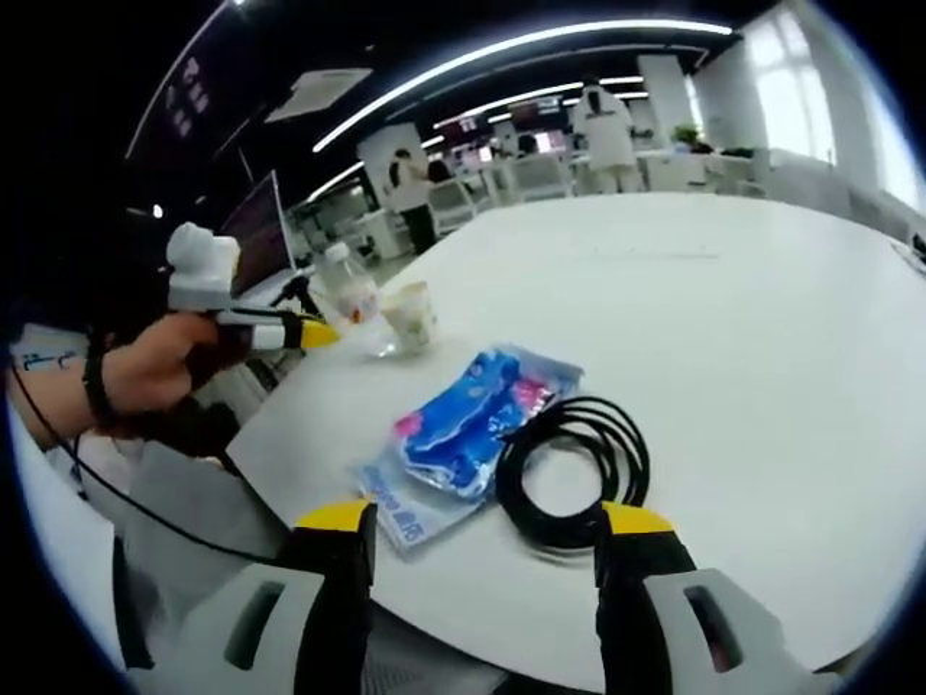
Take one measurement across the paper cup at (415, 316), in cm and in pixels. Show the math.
Physical span ~ 5.6 cm
Edge pixels: (393, 328), (432, 308)
Apparent span = sqrt((432 - 393)**2 + (328 - 308)**2) = 44 px
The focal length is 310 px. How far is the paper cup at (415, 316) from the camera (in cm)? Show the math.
Distance from the camera = focal length * physical span / apparent span = 310 * 5.6 / 44 = 39.5 cm
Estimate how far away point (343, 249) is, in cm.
37.1
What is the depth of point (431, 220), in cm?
294.3
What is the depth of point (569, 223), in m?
0.713
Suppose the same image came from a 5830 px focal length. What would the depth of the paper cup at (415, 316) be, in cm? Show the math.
Distance from the camera = focal length * physical span / apparent span = 5830 * 5.6 / 44 = 742.0 cm
